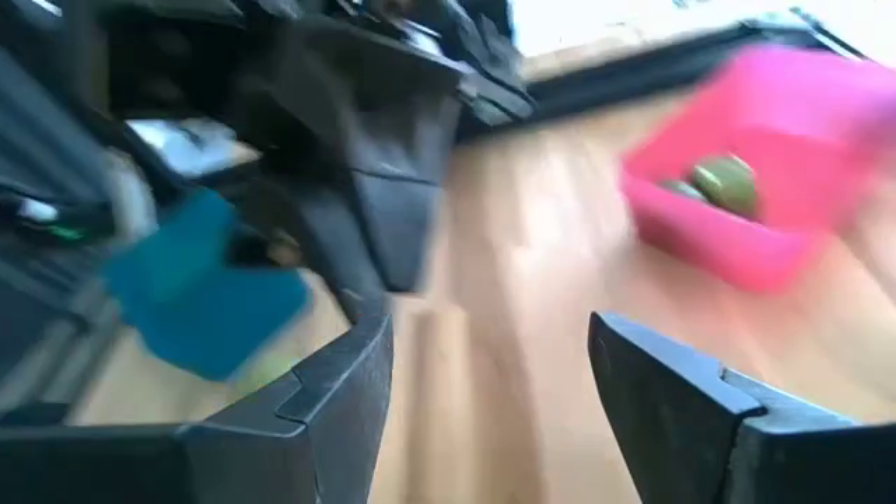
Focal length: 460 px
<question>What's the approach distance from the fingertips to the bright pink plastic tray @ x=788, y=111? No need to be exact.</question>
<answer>Around 30 cm.</answer>
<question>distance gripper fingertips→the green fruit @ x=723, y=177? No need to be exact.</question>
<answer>Around 29 cm.</answer>
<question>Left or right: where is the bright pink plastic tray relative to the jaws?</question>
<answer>Right.</answer>
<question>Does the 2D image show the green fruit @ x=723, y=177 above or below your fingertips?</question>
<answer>Above.</answer>
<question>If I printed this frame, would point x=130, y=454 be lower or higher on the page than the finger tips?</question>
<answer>Lower.</answer>
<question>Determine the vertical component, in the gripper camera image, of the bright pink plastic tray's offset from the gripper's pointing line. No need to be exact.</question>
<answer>3 cm up.</answer>
